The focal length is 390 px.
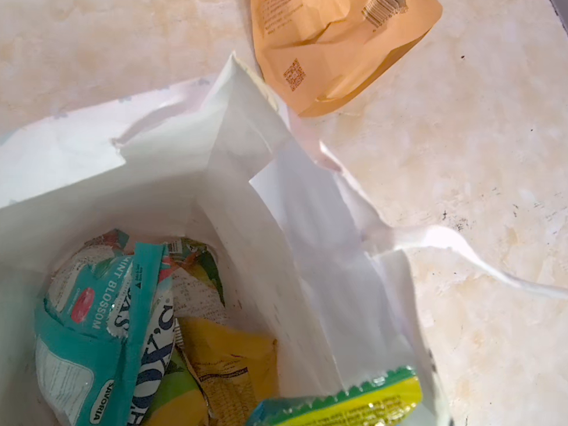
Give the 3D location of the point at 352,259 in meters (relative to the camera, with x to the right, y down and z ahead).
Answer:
(0.019, 0.013, 0.116)

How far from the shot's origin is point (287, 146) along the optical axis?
11.5 cm

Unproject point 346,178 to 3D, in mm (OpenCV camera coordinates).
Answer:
(16, -8, 109)

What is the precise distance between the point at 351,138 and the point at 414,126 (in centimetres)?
7.6

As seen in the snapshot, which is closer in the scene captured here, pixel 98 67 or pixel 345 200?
pixel 345 200

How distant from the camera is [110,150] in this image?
0.333ft

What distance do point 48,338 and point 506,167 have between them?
1.549 feet

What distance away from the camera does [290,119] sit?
0.361 feet

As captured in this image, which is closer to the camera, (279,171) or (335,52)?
(279,171)

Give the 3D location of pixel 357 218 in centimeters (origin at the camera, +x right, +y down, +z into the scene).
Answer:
(1.9, 0.2, 11.0)

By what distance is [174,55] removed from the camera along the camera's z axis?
38.6 cm

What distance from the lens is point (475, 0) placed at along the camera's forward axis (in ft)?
1.708

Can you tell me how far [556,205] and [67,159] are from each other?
0.518 m

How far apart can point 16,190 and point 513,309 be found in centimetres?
45.9

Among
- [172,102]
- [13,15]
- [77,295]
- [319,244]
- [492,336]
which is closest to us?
[172,102]

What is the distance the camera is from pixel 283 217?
13.9cm

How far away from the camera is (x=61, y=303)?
194 mm

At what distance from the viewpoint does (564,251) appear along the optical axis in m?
0.464

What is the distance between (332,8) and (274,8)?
5.5cm

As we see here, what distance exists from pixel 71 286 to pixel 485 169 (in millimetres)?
431

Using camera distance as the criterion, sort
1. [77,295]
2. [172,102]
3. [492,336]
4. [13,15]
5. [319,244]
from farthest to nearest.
[492,336]
[13,15]
[77,295]
[319,244]
[172,102]

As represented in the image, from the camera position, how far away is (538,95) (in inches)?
20.07
